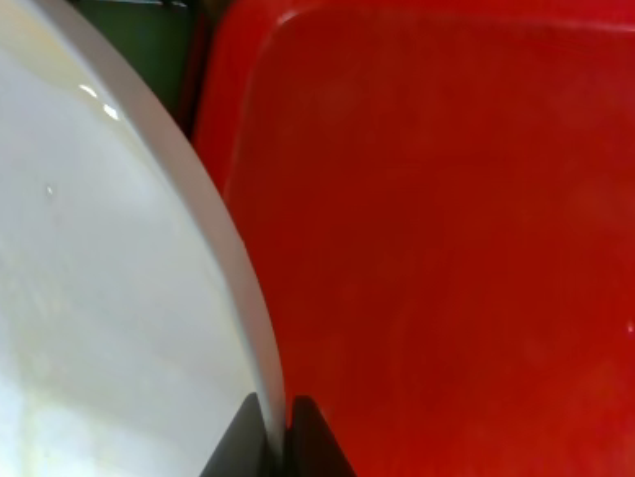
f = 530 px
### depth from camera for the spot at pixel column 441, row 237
Around 20.9 centimeters.

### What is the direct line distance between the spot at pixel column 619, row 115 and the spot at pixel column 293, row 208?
The distance is about 12.9 centimeters.

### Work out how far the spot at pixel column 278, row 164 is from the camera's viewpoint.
It's roughly 22.0 centimeters from the lens.

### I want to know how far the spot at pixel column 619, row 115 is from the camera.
I'd estimate 20.7 centimeters.

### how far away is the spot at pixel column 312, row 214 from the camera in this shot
21.6 centimeters, roughly.

